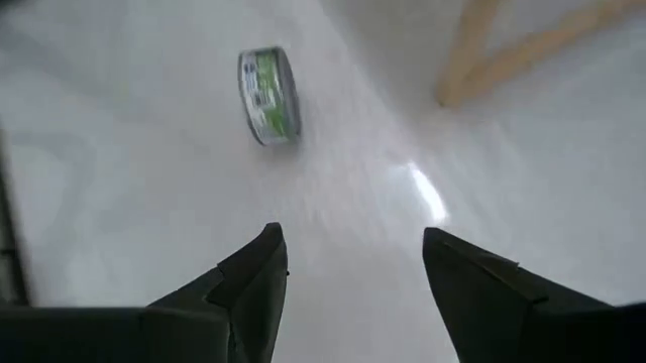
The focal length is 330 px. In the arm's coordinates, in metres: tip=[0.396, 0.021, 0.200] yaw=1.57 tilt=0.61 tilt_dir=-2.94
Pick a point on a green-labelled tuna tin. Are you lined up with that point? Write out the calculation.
Green-labelled tuna tin: at (265, 79)
Where the gripper would land if it went straight down: (368, 253)
Offset right in the image ≈ -0.076 m
Offset up in the image ≈ 0.131 m
Image right, in the arm's axes = (cos(yaw), sin(yaw)) = (cos(1.57), sin(1.57)) = (0.001, 1.000)
Image up, in the arm's axes = (-sin(yaw), cos(yaw)) = (-1.000, 0.001)
Move = offset right × image right + offset up × image up = -0.076 × (0.001, 1.000) + 0.131 × (-1.000, 0.001) = (-0.131, -0.076) m
Goal = tip + move = (0.396, 0.021) + (-0.131, -0.076) = (0.265, -0.055) m
Distance to move = √((-0.131)² + (-0.076)²) = 0.151 m
Lined up (within 0.02 m)? 0.151 ≥ 0.02, so no
